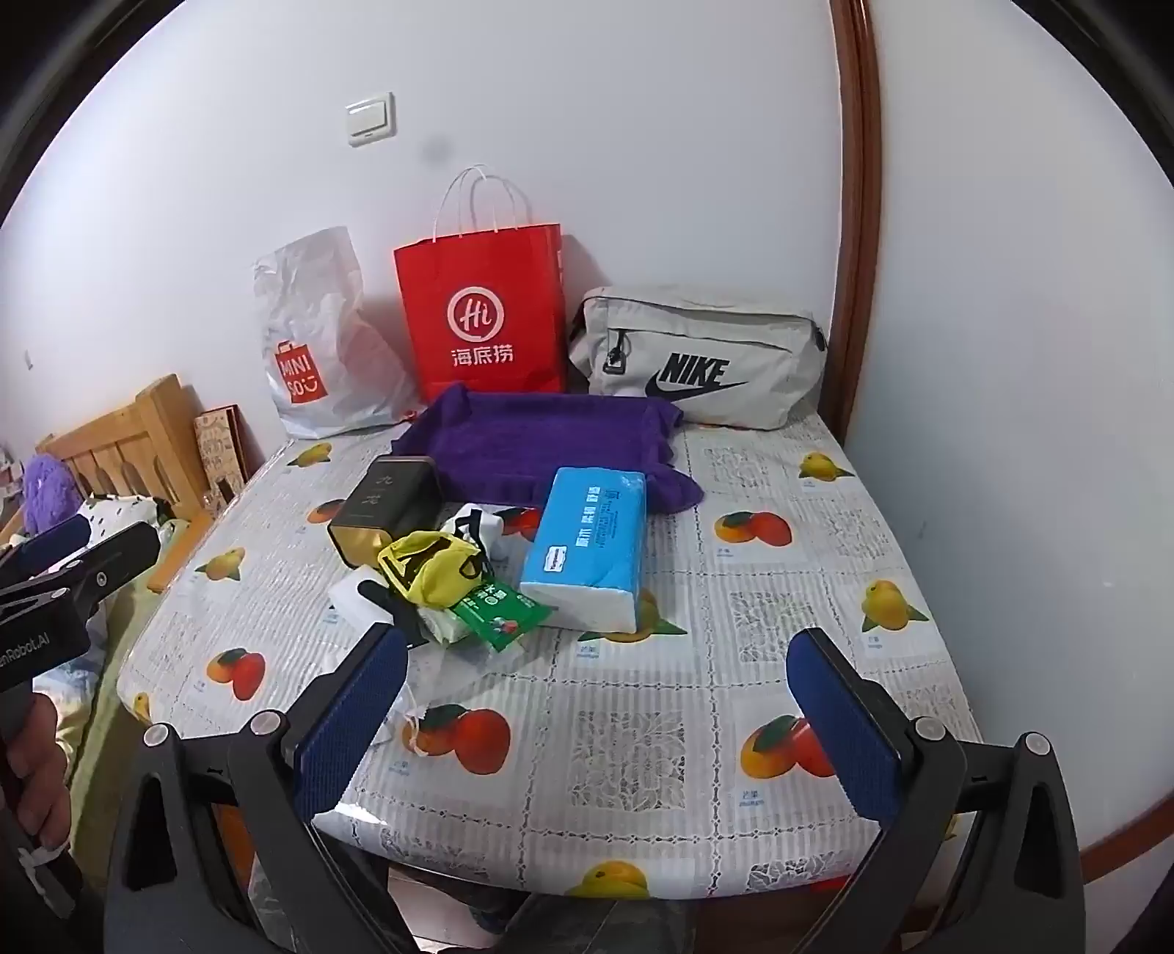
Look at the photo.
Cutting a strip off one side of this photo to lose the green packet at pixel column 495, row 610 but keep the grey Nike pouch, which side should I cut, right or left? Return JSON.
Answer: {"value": "left"}
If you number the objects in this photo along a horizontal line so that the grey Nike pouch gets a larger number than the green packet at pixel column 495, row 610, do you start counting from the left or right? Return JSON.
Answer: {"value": "left"}
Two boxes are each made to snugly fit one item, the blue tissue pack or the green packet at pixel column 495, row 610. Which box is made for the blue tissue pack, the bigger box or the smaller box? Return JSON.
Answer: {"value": "the bigger box"}
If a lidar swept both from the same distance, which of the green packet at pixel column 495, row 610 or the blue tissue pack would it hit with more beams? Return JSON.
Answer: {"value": "the blue tissue pack"}
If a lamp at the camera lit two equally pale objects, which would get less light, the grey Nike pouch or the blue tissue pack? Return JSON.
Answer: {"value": "the grey Nike pouch"}
